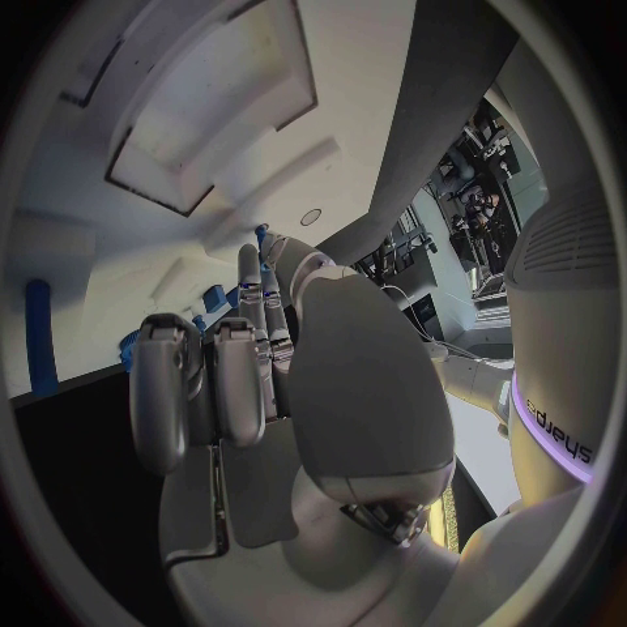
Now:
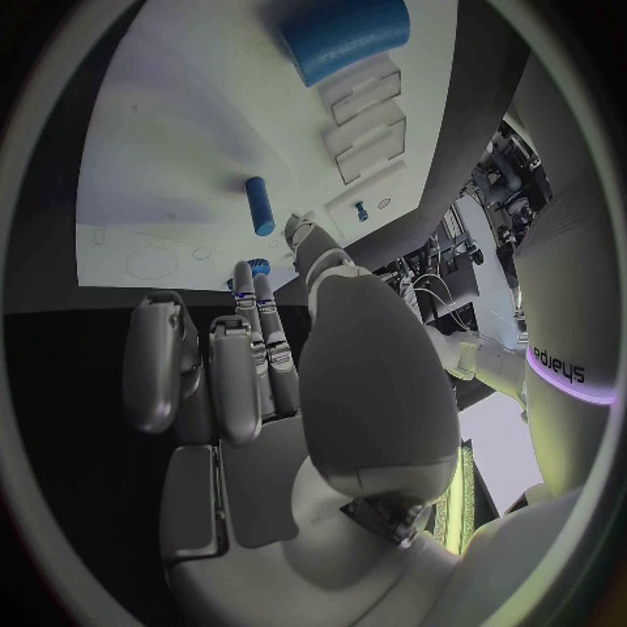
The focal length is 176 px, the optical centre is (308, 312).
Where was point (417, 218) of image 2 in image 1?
[369, 225]
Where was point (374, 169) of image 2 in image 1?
[274, 163]
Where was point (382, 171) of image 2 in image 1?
[294, 166]
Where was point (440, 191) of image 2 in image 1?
[399, 188]
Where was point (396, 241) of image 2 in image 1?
[344, 252]
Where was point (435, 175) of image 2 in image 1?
[394, 167]
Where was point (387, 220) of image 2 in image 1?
[325, 236]
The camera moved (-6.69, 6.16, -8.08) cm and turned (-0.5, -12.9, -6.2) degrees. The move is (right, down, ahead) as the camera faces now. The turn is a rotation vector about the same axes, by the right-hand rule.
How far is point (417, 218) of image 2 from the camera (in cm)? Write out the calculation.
Same point in image 1: (369, 225)
Lens distortion: too large to triangulate
Depth by eye ≈ 35.0 cm
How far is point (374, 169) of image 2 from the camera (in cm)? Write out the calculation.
Same point in image 1: (274, 163)
Lens distortion: too large to triangulate
Depth by eye ≈ 16.6 cm
